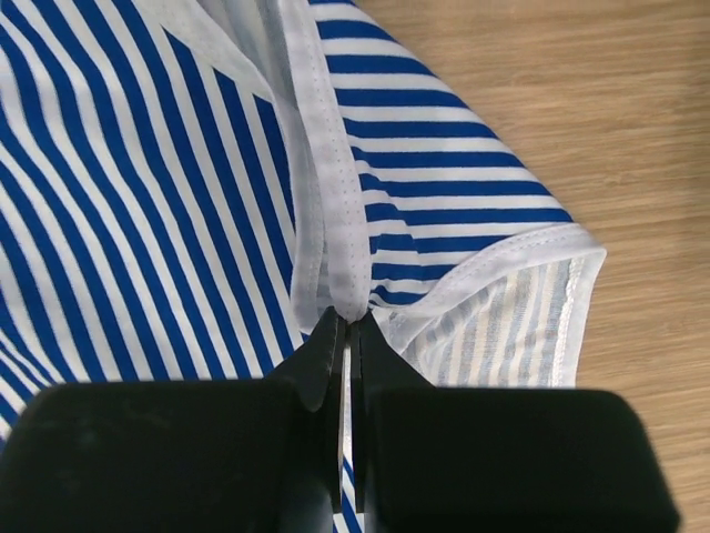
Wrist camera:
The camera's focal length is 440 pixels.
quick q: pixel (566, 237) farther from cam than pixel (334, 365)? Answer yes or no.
Yes
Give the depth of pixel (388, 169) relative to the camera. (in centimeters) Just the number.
14.9
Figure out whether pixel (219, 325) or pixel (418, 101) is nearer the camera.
pixel (418, 101)
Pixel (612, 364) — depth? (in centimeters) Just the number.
20.3
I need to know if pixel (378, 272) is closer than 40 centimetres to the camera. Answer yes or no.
Yes
